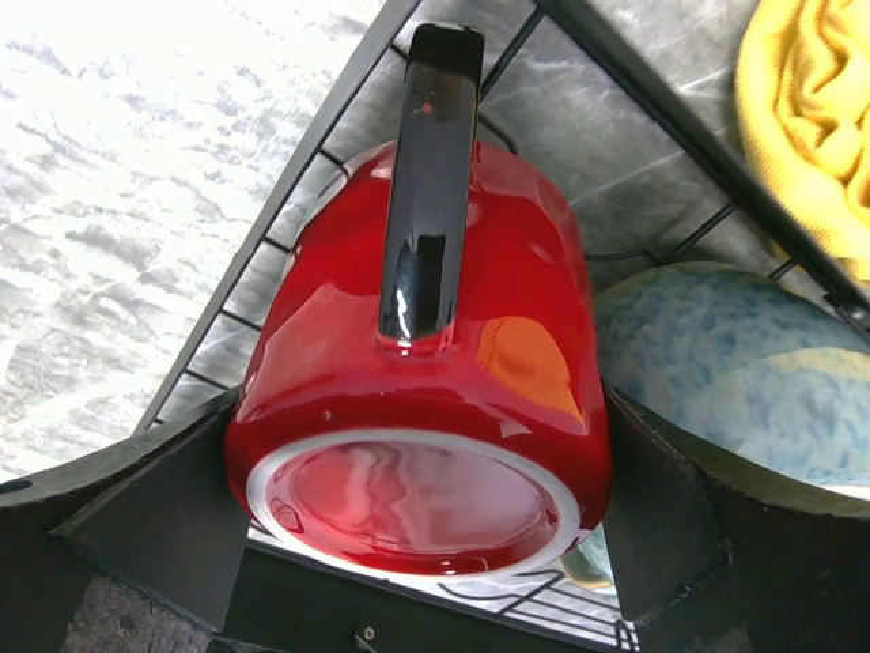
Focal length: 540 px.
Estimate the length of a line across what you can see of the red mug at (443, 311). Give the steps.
True size ≈ 6.8 cm
Opposite edges: (296, 259), (595, 366)
Size in the image = √((595 - 296)² + (366 - 259)²) = 318 px
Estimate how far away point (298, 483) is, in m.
0.11
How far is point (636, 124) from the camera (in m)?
0.18
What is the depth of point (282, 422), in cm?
9.2
